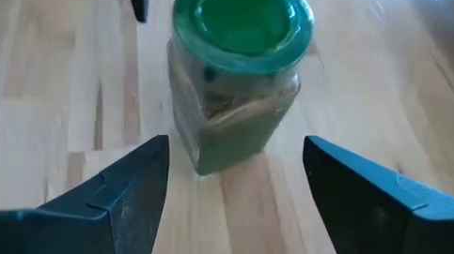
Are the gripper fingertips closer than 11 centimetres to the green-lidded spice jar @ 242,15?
yes
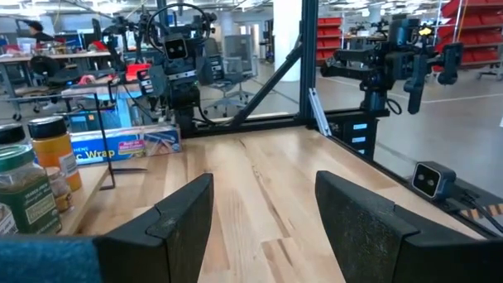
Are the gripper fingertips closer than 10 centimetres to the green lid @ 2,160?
no
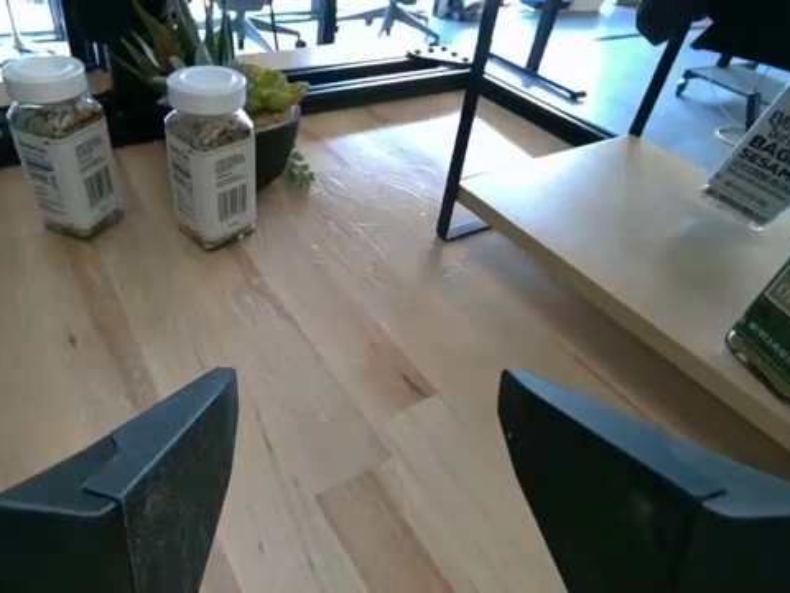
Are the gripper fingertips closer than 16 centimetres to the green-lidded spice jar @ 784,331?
no
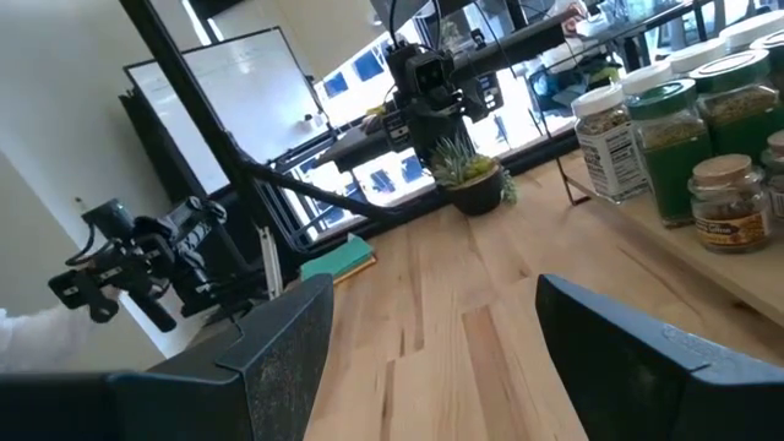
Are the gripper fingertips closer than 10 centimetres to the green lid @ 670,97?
no
